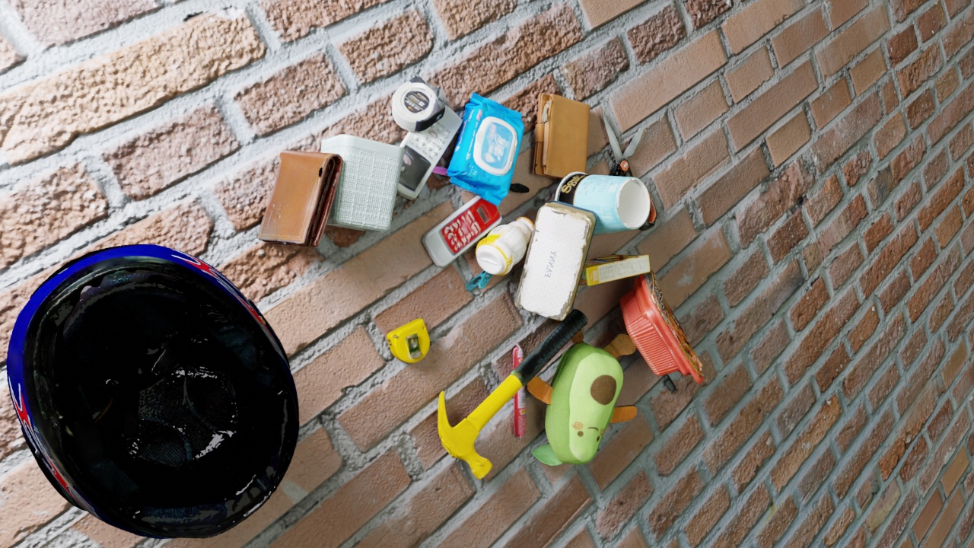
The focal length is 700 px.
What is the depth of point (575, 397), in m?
1.087
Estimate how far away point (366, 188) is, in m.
0.870
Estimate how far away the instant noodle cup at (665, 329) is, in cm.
119.1
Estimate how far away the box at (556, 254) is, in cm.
105.8
